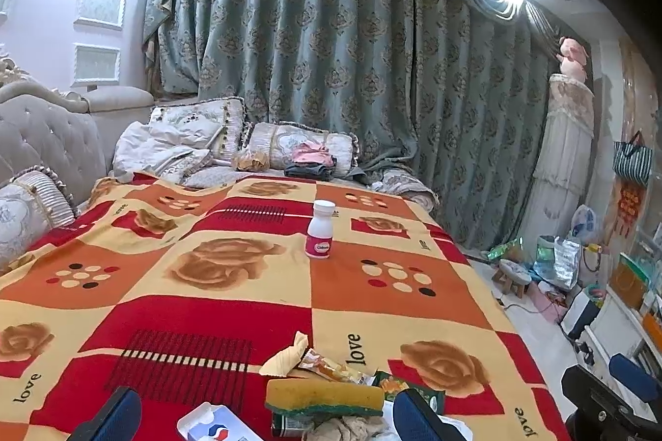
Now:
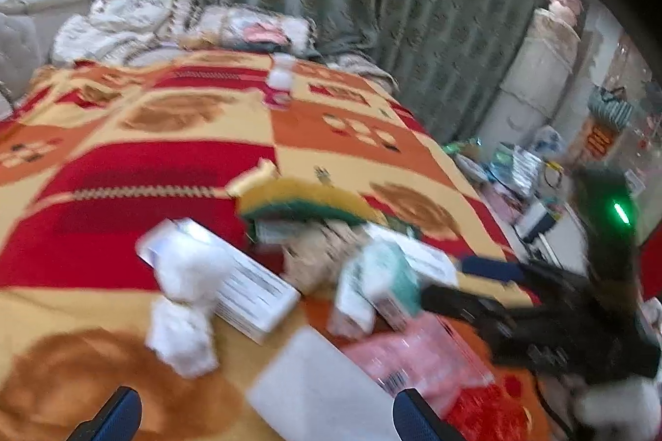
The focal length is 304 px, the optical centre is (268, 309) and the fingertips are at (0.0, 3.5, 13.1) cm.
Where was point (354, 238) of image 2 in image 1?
[366, 431]
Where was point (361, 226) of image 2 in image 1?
[375, 417]
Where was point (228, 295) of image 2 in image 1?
out of view
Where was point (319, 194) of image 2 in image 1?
[337, 396]
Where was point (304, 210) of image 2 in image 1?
[322, 411]
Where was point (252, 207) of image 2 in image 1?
[276, 407]
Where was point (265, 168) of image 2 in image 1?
[298, 345]
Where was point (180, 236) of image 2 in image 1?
[210, 439]
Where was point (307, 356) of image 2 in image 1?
out of view
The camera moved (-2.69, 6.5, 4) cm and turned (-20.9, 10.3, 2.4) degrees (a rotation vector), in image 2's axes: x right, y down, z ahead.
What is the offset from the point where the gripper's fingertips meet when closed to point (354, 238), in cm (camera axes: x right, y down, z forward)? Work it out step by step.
Same point in image 1: (366, 431)
Lens distortion: too large to triangulate
Depth by eye ≈ 22.9 cm
Right of the camera ≈ 6.8 cm
Down from the camera ≈ -5.6 cm
Offset = (right, down, depth) - fingertips = (6.8, -5.6, 22.9) - (0.0, 3.5, 13.1) = (6.8, -9.1, 9.8) cm
Between the fingers? no
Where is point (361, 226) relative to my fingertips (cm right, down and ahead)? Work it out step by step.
Same point in image 1: (375, 417)
Lens distortion: too large to triangulate
Depth by eye ≈ 24.0 cm
Right of the camera ≈ 7.8 cm
Down from the camera ≈ -6.9 cm
Offset = (right, down, depth) - fingertips = (7.8, -6.9, 24.0) - (0.0, 3.5, 13.1) = (7.8, -10.4, 10.9) cm
Between the fingers? no
